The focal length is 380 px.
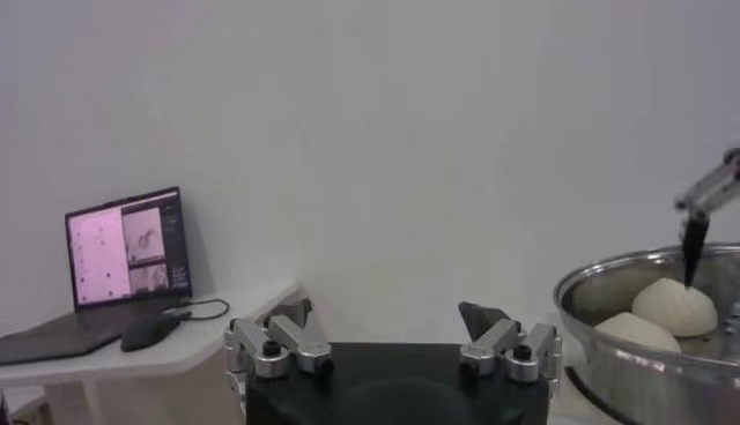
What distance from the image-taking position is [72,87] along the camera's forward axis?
3.202 ft

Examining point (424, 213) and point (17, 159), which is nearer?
point (424, 213)

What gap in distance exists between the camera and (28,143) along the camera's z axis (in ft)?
3.399

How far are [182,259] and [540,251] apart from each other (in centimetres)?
74.8

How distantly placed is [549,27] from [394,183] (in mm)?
386

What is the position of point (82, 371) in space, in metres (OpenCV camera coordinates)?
(-0.415, 0.225, 0.540)

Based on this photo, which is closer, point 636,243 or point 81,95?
point 636,243

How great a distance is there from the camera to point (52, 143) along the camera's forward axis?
1013mm

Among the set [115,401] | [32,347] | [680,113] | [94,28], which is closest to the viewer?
[680,113]

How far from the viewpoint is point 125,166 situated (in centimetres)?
95.1

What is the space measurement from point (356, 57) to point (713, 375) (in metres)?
0.713

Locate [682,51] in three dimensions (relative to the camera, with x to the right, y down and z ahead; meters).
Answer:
(0.493, -0.258, 0.597)

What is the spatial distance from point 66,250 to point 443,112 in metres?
1.060

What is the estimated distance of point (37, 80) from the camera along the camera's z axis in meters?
1.005

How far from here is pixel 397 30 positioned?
73.3 centimetres

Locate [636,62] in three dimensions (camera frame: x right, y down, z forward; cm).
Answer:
(43.5, -24.9, 61.9)

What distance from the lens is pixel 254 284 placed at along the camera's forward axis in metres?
0.870

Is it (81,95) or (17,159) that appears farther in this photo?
(17,159)

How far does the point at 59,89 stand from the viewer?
38.87 inches

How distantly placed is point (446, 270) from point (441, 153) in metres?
0.229

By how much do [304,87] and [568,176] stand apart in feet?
1.781

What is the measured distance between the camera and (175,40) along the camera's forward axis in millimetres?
877

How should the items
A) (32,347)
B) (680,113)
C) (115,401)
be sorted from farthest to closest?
1. (115,401)
2. (32,347)
3. (680,113)
